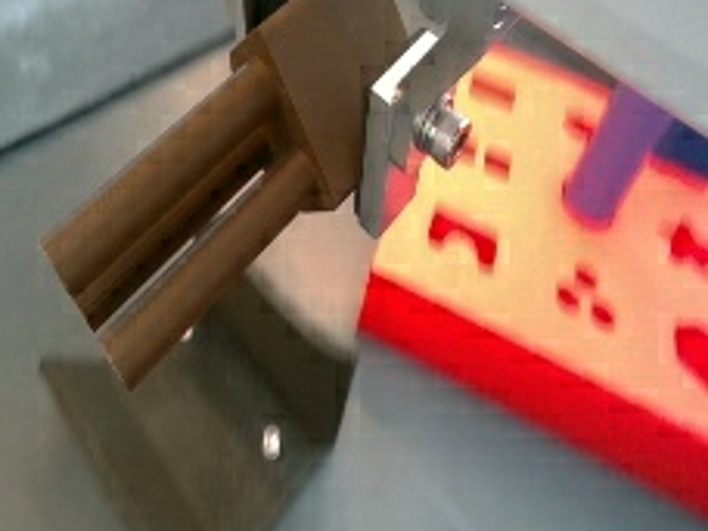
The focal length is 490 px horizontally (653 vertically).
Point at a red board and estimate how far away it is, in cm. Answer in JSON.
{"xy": [597, 340], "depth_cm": 27.1}
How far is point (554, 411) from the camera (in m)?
0.282
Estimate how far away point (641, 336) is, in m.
0.276
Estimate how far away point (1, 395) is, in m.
0.271
